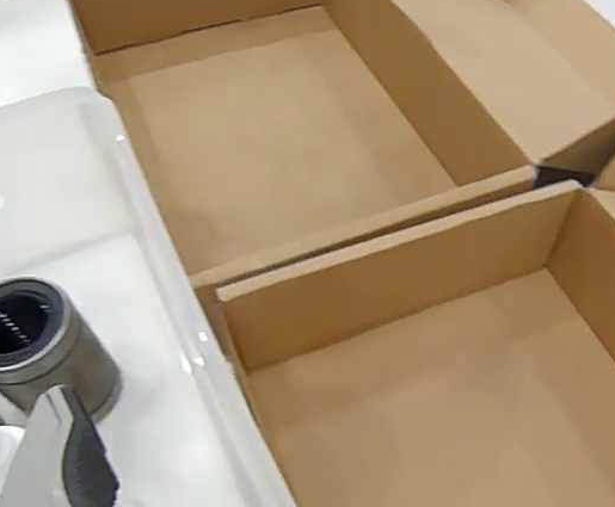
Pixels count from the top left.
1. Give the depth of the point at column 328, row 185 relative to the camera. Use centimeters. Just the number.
42
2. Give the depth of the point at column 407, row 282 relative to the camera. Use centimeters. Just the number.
32
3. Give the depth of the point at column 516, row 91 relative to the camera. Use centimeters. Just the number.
40
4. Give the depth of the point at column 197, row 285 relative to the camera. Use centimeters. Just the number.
29
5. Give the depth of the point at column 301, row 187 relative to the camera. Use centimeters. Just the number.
42
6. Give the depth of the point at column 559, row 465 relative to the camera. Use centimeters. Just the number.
28
